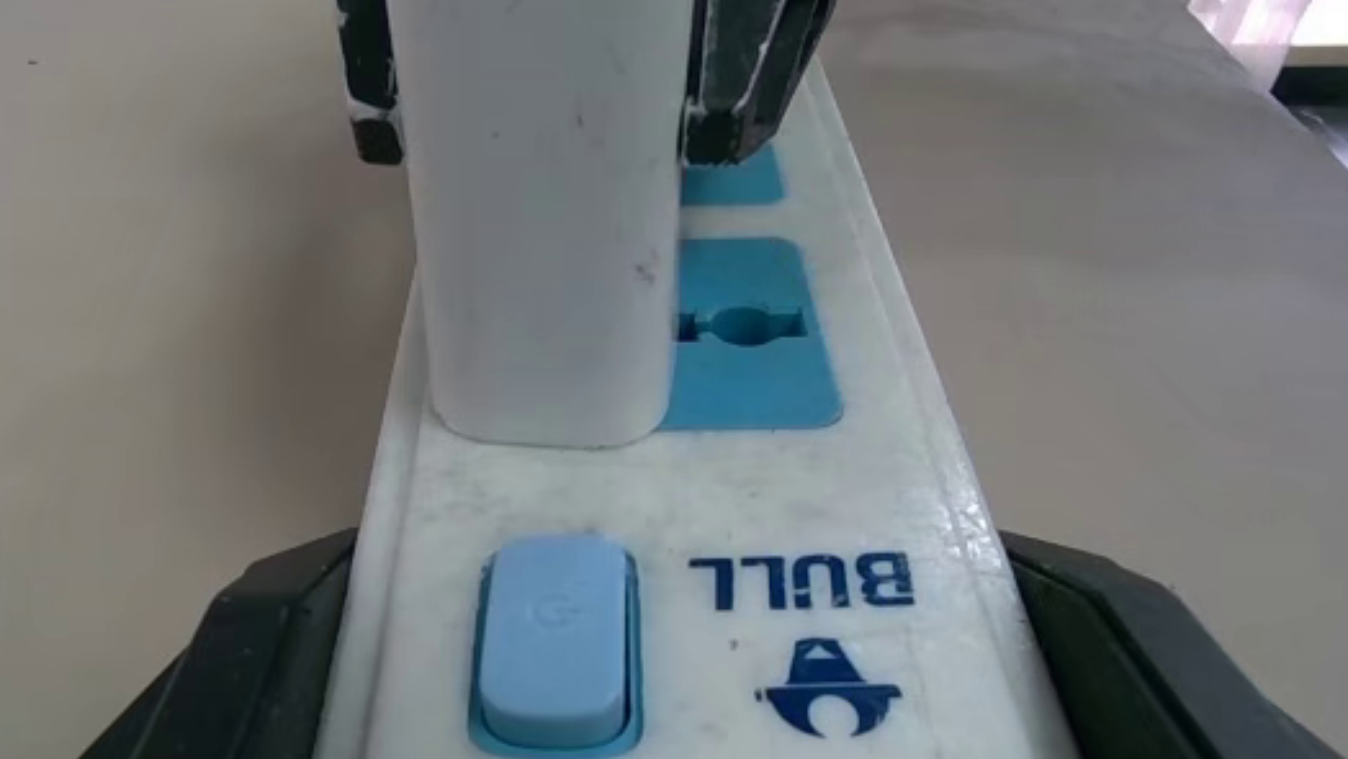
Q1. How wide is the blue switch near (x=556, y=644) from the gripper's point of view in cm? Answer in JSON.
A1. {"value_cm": 1.2}

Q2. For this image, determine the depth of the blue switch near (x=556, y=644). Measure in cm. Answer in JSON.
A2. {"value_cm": 7.8}

